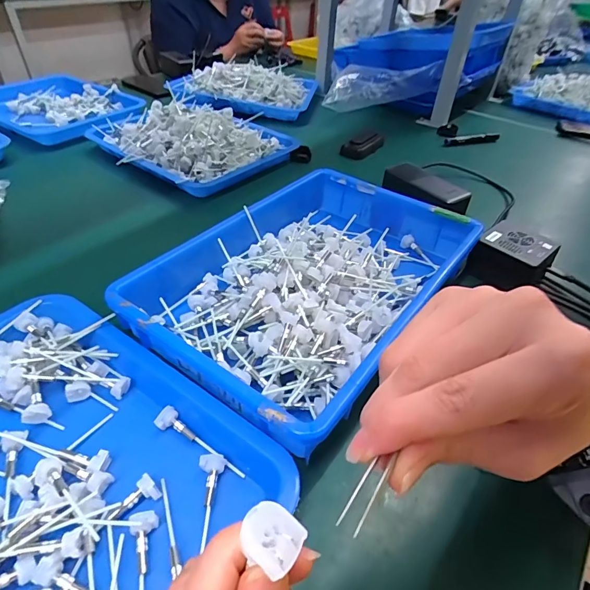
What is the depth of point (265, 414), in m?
0.42
